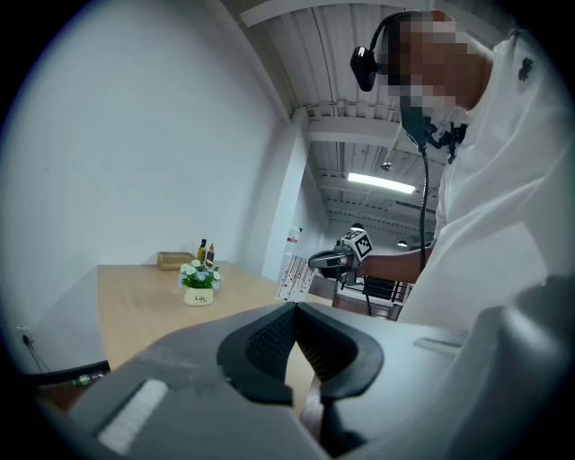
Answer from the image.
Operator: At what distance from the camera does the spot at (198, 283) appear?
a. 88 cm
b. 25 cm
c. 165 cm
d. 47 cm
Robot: d
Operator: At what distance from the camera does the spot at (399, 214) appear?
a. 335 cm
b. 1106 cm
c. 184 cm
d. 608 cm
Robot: a
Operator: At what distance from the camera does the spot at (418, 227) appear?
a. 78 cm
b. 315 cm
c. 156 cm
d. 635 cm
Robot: b
